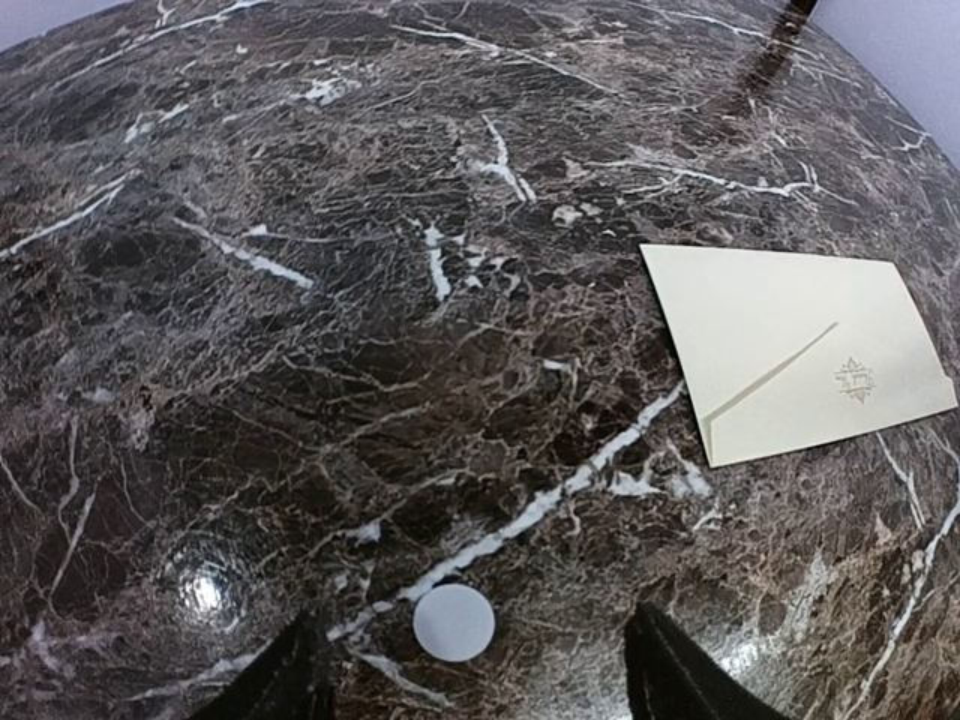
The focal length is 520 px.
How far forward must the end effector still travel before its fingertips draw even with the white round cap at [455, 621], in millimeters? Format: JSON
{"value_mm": 42}
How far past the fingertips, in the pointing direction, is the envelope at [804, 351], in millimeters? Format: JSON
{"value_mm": 140}
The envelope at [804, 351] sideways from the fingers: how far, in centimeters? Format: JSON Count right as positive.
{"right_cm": 16.5}
